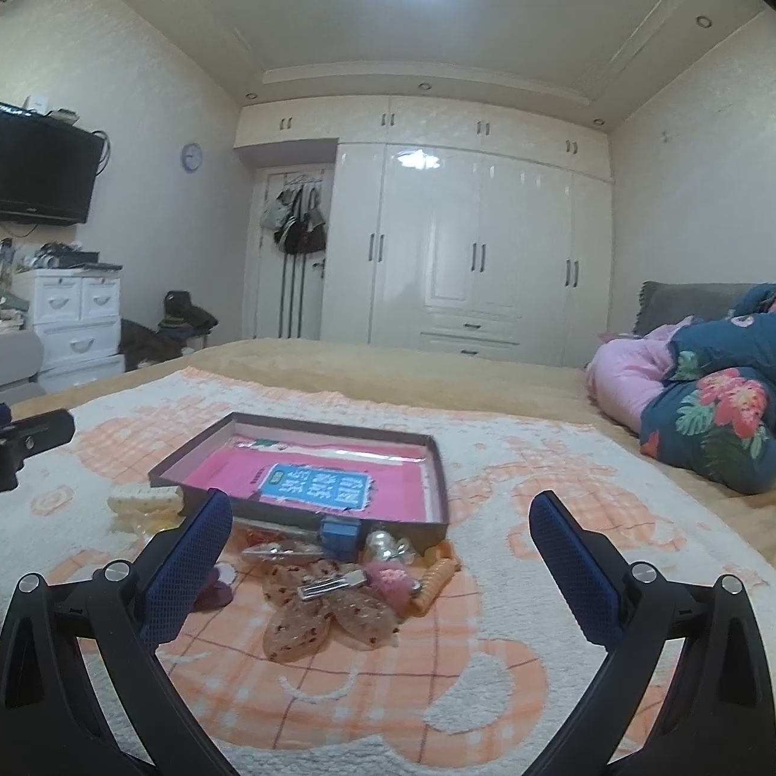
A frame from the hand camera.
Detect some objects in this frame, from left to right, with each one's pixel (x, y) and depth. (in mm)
1. gray rectangular tray: [176, 468], 369 mm
2. round wall clock: [191, 154], 2079 mm
3. blue small box: [338, 536], 280 mm
4. white wardrobe: [467, 229], 2602 mm

